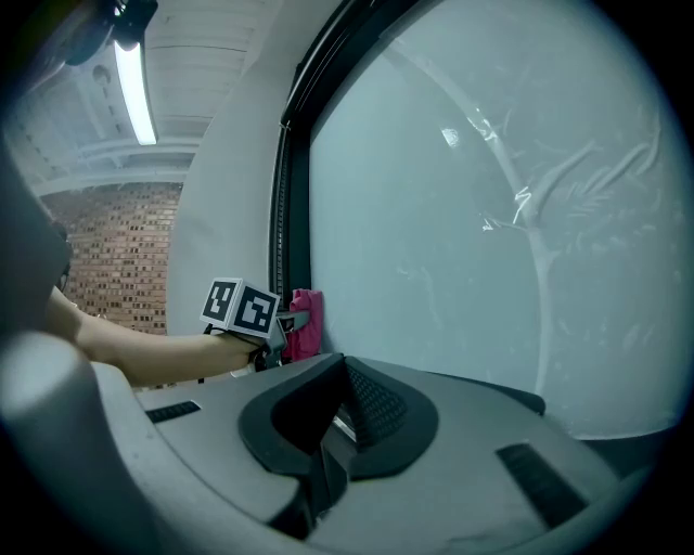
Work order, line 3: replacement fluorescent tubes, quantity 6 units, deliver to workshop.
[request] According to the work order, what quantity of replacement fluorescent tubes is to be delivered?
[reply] 6 units
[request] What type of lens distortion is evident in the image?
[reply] Strong fisheye distortion with dark corners
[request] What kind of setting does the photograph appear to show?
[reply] It appears to be an indoor space with a brick wall and a pale ceiling.
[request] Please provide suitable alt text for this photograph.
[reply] A fisheye view over a grey gripper shows an outstretched arm with a marker-patterned cube at the wrist, beside a large pale panel.
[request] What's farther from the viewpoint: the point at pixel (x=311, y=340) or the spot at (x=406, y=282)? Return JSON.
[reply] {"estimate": "point at pixel (x=311, y=340)"}
